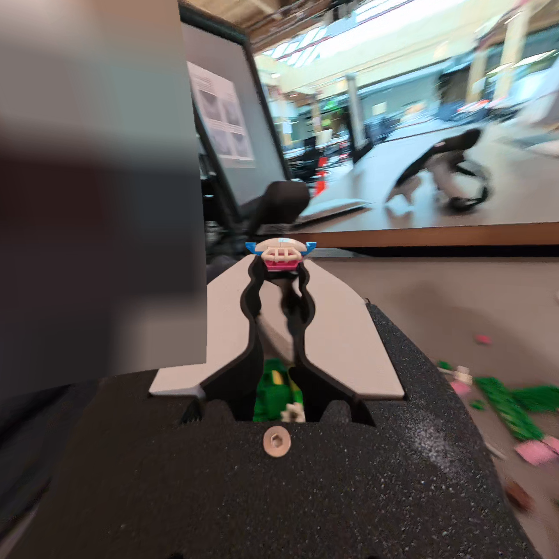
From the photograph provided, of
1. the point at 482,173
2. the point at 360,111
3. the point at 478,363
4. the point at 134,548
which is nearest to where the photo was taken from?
the point at 134,548

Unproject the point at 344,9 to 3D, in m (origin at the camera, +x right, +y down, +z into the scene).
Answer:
(1.106, -4.573, 3.968)

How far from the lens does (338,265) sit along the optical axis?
0.430 metres

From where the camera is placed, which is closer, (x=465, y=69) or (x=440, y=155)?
(x=440, y=155)

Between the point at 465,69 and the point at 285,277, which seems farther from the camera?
the point at 465,69

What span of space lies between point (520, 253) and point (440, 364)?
0.944 ft

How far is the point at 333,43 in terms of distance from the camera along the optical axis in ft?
14.693

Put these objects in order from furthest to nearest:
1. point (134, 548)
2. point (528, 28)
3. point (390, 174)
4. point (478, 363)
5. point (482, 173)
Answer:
point (528, 28) → point (390, 174) → point (482, 173) → point (478, 363) → point (134, 548)

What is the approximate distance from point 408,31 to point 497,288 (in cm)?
612.0

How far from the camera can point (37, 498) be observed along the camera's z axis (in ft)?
0.794

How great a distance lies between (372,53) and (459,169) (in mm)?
5848

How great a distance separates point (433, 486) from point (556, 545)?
0.171m

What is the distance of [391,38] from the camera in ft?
13.835

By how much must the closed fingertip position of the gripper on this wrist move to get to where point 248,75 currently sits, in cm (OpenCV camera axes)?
(-6.1, -38.3, 31.0)

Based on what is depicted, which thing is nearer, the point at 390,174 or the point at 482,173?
the point at 482,173

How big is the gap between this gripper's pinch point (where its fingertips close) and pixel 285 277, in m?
0.137

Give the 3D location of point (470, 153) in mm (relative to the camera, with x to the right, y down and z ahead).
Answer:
(680, -449, 834)

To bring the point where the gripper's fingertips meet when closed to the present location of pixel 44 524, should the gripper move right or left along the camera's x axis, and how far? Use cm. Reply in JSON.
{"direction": "left", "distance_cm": 4.2}

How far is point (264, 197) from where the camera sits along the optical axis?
23.0cm

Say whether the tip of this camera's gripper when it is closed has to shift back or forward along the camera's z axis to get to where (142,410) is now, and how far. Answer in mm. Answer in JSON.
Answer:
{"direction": "back", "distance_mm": 85}

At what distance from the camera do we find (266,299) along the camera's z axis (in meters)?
0.247

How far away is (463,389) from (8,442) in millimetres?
441

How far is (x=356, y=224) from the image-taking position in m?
0.446

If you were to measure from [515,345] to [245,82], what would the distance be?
56.6 centimetres

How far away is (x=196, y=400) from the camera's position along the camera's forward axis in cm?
6.2

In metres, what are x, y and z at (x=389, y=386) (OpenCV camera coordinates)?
(0.030, 0.029, 0.064)

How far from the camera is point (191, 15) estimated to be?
13.57 inches
